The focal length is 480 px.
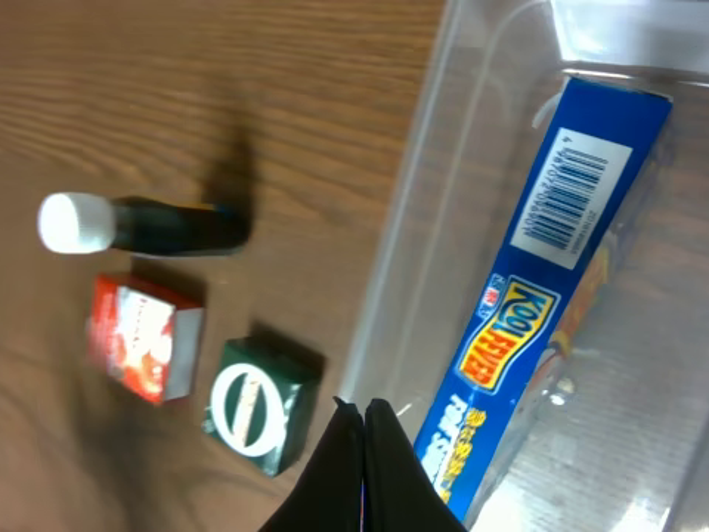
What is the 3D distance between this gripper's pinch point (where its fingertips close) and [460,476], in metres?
0.07

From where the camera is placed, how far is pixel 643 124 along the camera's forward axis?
0.391 ft

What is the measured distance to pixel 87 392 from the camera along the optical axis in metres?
0.41

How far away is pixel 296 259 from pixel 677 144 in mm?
206

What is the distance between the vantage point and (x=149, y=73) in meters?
0.36

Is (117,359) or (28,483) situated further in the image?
(28,483)

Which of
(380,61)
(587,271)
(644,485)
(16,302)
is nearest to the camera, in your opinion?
(587,271)

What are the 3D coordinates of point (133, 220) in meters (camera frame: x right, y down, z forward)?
(-0.115, -0.023, 0.251)

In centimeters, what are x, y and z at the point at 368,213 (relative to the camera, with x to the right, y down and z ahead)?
(0.8, -3.0, 27.4)

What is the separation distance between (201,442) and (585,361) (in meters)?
0.27

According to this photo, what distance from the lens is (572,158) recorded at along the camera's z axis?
0.13 metres

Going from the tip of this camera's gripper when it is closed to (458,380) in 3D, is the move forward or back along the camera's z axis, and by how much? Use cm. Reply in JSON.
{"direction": "forward", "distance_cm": 4.9}

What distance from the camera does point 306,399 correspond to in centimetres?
28.7

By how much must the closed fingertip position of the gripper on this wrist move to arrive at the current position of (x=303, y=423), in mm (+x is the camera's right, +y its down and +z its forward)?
(-32, 61, 196)

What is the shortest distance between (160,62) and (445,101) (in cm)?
22.7

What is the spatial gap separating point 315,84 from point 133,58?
6.89 inches

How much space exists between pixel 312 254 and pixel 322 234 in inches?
0.57

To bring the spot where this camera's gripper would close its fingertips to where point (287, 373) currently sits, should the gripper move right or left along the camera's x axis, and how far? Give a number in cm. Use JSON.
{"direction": "left", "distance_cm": 4.1}

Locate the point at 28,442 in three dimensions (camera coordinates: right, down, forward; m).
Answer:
(-0.315, 0.171, 0.465)

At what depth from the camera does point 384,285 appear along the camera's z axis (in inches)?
10.65

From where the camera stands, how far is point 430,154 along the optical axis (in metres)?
0.25

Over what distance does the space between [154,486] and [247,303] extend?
0.585ft

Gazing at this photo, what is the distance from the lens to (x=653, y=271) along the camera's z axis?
0.21 meters

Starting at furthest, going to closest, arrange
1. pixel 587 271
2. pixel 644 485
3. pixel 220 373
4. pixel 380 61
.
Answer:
pixel 220 373 > pixel 380 61 > pixel 644 485 > pixel 587 271

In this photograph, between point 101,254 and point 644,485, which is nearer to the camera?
point 644,485

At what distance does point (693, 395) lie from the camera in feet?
0.66
